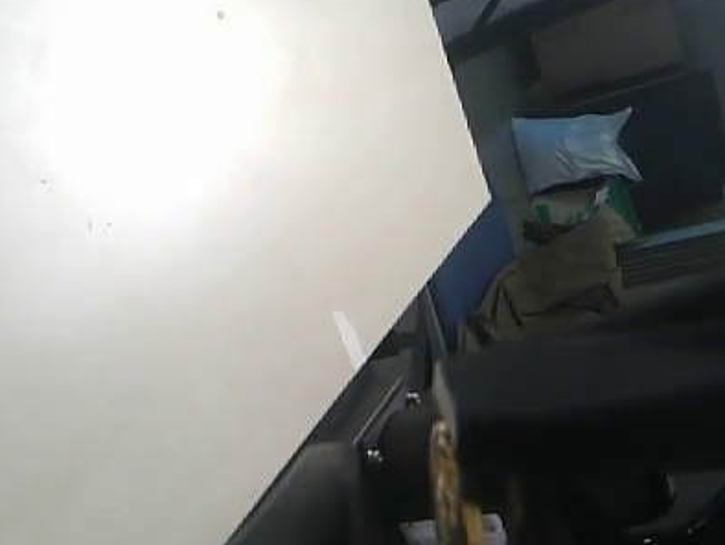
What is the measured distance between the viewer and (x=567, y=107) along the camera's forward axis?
3444 millimetres

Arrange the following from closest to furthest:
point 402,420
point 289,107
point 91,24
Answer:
point 91,24, point 402,420, point 289,107

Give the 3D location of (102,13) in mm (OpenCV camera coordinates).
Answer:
(-117, -117, 423)

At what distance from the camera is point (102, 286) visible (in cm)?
38.4

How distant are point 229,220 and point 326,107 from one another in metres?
0.161

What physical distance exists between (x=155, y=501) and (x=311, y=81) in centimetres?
30.9

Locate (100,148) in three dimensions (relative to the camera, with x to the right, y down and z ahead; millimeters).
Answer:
(-112, -53, 401)

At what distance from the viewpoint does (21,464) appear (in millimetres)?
329

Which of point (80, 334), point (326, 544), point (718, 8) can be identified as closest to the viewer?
point (326, 544)

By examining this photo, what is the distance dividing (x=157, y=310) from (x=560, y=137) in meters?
3.061

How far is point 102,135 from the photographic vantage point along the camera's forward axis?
1.325 ft

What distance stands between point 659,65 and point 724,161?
43.7 cm

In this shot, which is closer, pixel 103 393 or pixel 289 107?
pixel 103 393

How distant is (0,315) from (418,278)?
38.5 cm

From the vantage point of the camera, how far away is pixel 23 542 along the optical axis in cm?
32.3

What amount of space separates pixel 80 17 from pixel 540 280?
125.2 centimetres

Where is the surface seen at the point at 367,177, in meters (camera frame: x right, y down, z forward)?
(0.003, -0.067, 0.638)

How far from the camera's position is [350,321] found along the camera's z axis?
568mm

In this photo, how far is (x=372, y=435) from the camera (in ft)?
1.644

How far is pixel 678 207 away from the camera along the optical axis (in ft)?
10.804

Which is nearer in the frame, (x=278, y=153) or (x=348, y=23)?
(x=278, y=153)

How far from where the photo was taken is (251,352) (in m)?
0.467

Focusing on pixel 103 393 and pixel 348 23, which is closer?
pixel 103 393
